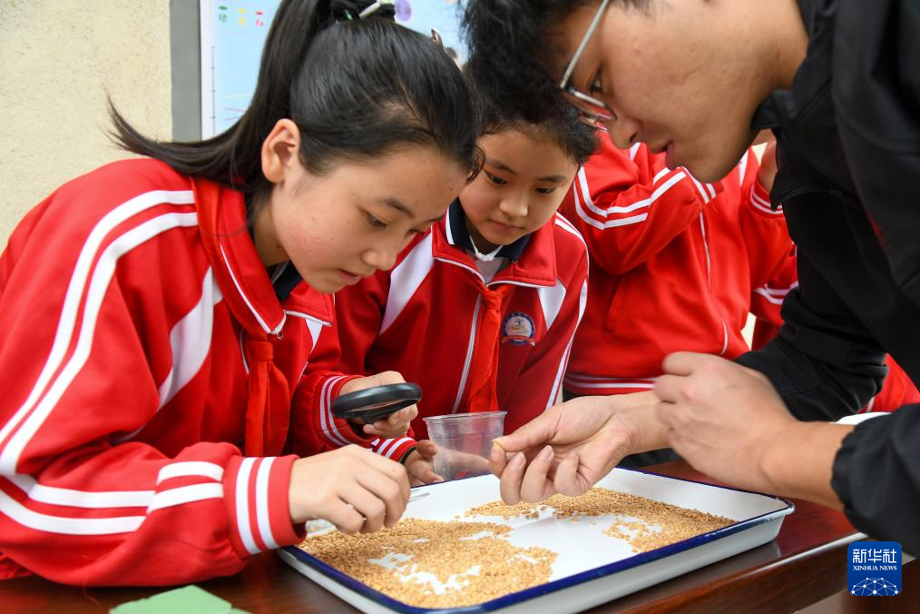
Find the distance between the red jacket cuff at column 259, row 503 and the camera. Answer: 0.878 meters
Please estimate how far the red jacket cuff at column 259, row 503 lies from the magnifying glass at column 376, row 402. Answer: 0.172 meters
How much farther into the scene does pixel column 621, row 286 lie than pixel column 696, row 450? Answer: 0.620 meters
What depth does the camera see the magnifying glass at? Answer: 1.013 meters
I want the depth gap: how far behind pixel column 514, row 27 is the clear plastic cup at column 464, row 441? Answer: 0.195 meters
Would you say pixel column 343, row 147 sits under 0.52 meters away from the camera? Answer: no
